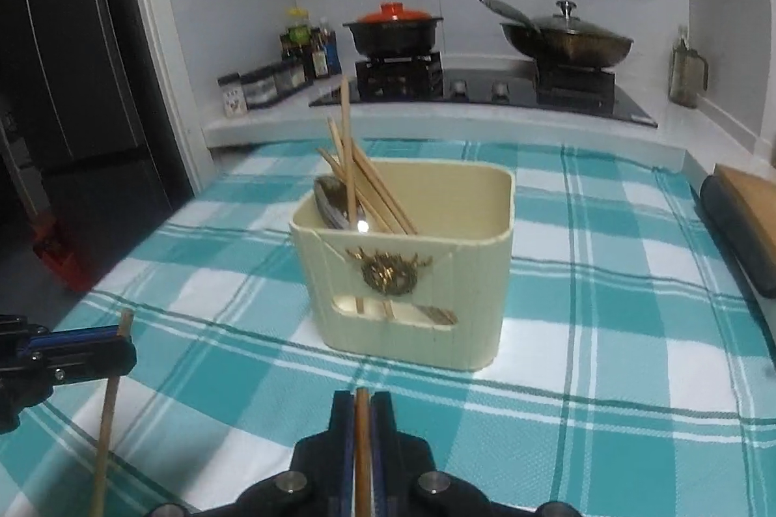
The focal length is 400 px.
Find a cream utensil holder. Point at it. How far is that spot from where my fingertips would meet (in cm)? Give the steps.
Where the fingertips would meet: at (362, 406), depth: about 12.9 cm
Cream utensil holder: at (454, 267), depth: about 25.0 cm
Ahead = object depth - fingertip depth = 25.0 - 12.9 = 12.1 cm
Right of the fingertips: about 6.0 cm
Down from the fingertips: about -5.5 cm
Straight-line distance = sqrt(ahead^2 + right^2 + down^2) = sqrt(12.1^2 + 6.0^2 + (-5.5)^2) = 14.6 cm
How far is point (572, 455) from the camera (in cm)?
24.0
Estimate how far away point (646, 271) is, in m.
0.362
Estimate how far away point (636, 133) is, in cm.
54.5
